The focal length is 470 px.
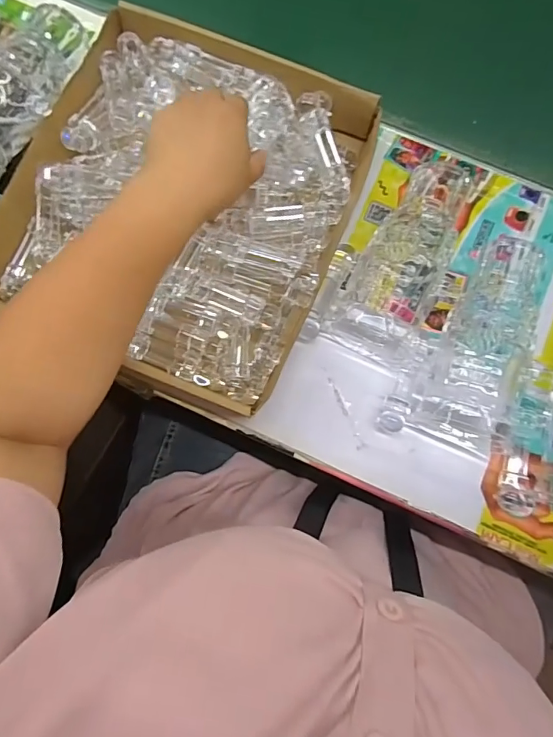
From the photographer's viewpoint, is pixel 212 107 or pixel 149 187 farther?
pixel 212 107

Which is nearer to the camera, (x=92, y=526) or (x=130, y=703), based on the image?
(x=130, y=703)

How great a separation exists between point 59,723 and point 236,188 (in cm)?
32.4

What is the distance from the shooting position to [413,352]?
425mm

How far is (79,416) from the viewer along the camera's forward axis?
0.32 m

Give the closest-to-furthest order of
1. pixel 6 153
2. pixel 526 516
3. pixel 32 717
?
pixel 32 717 → pixel 6 153 → pixel 526 516

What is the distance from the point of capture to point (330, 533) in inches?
16.65

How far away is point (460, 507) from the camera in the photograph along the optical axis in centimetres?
42.3

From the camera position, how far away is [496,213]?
1.492 ft

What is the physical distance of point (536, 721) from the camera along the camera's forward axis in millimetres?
252

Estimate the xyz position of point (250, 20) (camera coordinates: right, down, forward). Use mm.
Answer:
(-61, -826, 1070)

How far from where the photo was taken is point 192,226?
0.32m

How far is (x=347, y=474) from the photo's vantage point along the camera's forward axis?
0.42 meters

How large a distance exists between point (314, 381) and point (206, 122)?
0.765 feet

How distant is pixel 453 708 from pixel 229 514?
0.870 ft

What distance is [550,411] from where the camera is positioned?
16.24 inches

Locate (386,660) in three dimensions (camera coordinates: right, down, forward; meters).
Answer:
(0.057, 0.151, 0.253)

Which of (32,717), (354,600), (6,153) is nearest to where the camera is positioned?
(32,717)

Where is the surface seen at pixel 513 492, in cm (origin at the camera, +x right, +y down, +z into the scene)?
(19.6, 10.2, 40.0)

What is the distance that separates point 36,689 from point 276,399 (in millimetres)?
277

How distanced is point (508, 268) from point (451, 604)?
35.8cm

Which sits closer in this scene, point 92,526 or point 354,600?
point 354,600

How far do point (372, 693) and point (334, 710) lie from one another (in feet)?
0.07
